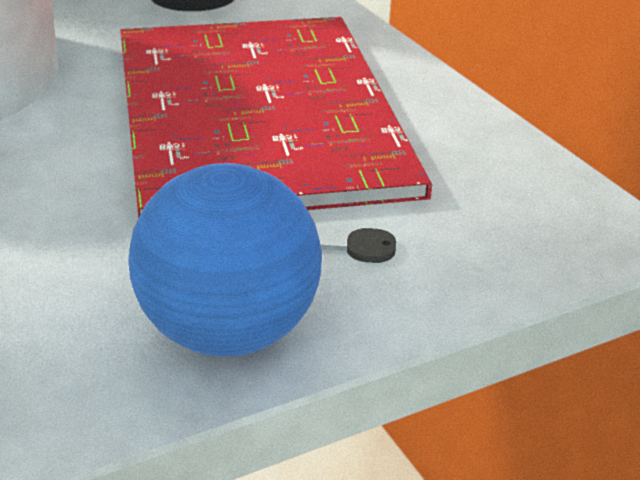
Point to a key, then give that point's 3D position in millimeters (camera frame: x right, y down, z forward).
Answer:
(364,245), at (20, 2, 461)

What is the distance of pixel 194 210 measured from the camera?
1.191 feet

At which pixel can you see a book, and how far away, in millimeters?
(266, 110), 552 millimeters

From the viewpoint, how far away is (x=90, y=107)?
1.871 feet

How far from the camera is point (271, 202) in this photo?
0.370m

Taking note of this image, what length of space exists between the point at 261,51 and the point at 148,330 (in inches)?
9.80

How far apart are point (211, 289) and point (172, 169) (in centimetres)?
15.4

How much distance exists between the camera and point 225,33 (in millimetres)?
633

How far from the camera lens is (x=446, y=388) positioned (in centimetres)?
42.2

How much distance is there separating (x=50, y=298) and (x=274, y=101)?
185 millimetres

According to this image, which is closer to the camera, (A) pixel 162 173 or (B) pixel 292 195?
(B) pixel 292 195

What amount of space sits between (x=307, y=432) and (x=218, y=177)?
0.103 meters

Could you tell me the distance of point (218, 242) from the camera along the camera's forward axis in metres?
0.358

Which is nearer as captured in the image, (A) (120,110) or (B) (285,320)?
(B) (285,320)

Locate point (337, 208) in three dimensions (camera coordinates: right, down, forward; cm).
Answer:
(0.8, -1.5, 49.2)

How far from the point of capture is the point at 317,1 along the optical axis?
0.704m

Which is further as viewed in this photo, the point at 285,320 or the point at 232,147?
the point at 232,147

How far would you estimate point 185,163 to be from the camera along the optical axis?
505mm

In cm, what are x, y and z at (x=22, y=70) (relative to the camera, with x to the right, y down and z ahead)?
(-16.0, -9.1, 55.8)
